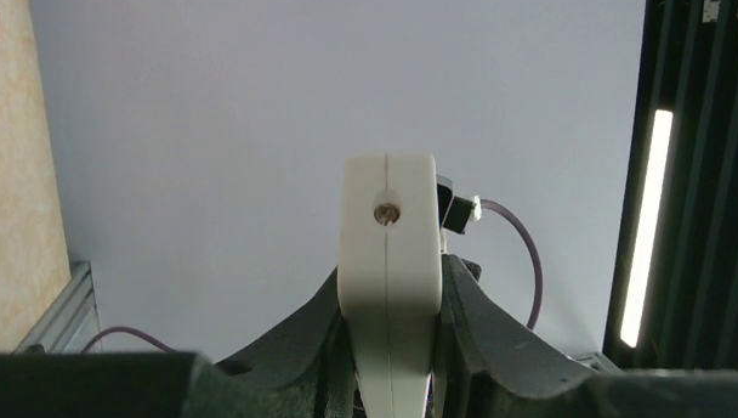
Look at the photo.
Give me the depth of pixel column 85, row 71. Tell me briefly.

73.6 centimeters from the camera.

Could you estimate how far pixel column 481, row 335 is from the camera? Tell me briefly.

Around 9.3 centimeters.

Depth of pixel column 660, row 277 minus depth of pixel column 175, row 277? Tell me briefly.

About 158.3 centimeters.

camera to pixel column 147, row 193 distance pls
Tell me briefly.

80.3 centimeters.

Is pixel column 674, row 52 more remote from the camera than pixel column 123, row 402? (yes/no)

Yes

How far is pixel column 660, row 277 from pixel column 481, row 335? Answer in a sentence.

I'd say 273.5 centimeters.

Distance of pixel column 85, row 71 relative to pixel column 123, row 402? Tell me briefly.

Somewhere around 82.1 centimeters.

